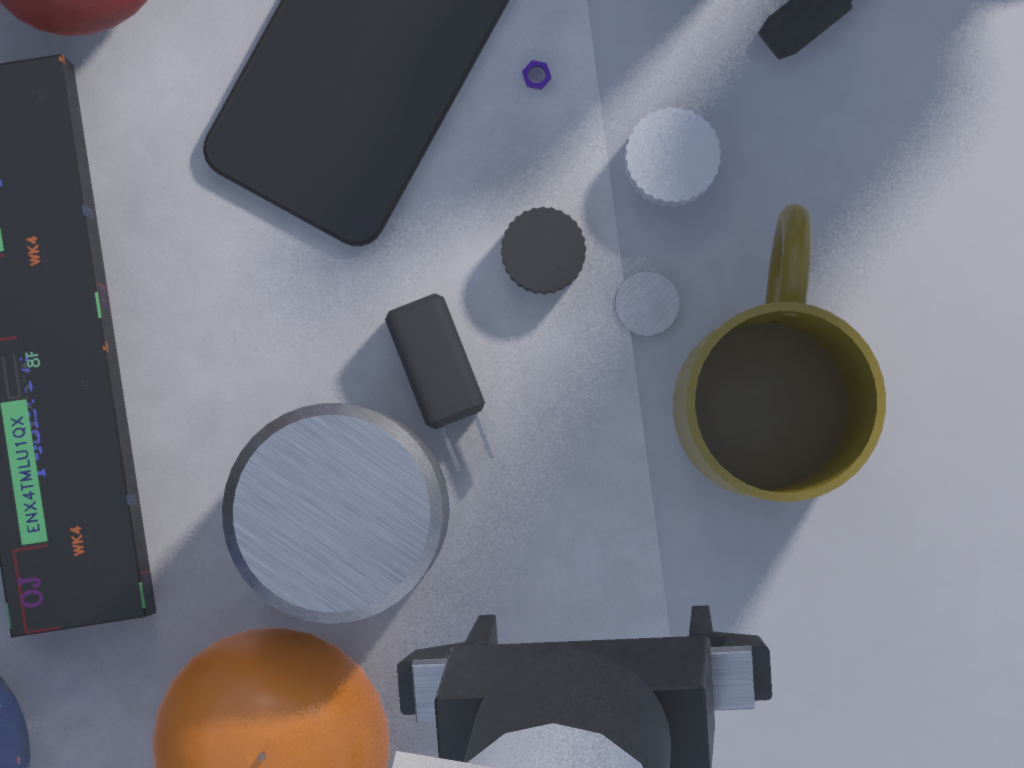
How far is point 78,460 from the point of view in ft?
4.222

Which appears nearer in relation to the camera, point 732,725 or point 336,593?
point 336,593

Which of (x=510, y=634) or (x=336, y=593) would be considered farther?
(x=510, y=634)

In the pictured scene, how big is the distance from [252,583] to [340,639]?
4.44 inches

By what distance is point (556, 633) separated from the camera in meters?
1.321

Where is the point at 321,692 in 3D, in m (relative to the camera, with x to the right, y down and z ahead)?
(-0.066, 0.107, 1.253)

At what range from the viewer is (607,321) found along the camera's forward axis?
132.4 centimetres

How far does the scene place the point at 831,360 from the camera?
51.97 inches

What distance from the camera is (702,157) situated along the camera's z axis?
1300 millimetres

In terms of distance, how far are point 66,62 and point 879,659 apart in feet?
1.197

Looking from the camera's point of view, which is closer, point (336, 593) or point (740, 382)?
point (336, 593)

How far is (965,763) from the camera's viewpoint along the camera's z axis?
1.321 m

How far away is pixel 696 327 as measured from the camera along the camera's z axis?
1325 millimetres

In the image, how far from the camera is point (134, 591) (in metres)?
1.286

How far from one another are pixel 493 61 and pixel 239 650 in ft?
0.776

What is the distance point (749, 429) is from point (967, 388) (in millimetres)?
81

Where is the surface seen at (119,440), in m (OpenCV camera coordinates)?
(-0.139, 0.020, 1.288)
